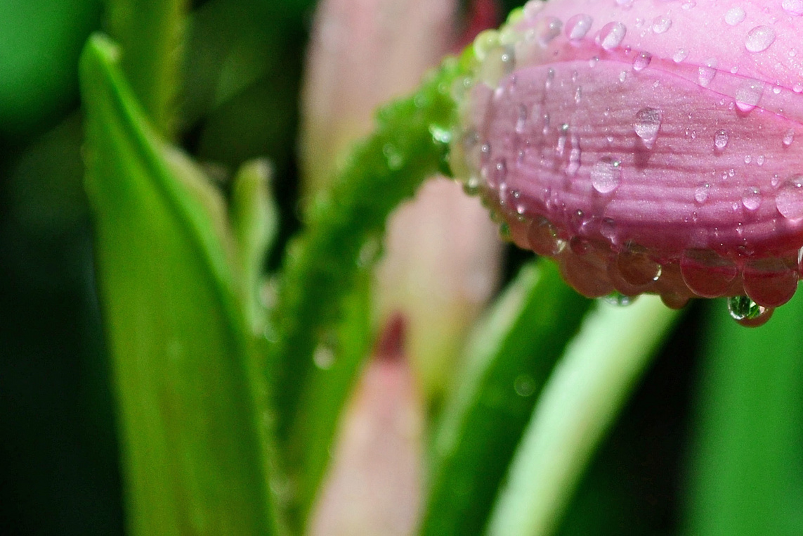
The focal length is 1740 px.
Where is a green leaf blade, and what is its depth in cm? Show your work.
Location: (169, 331)
Edges: (98, 36), (216, 533)
Size in the image = sqrt((216 - 98)**2 + (533 - 36)**2) = 511 px
True size ~ 4.8 cm
Distance from the camera = focal length * true size / size in the image = 1740 * 4.8 / 511 = 16.3 cm
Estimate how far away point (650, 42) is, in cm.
12.6
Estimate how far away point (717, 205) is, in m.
0.121
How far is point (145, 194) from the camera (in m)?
0.161
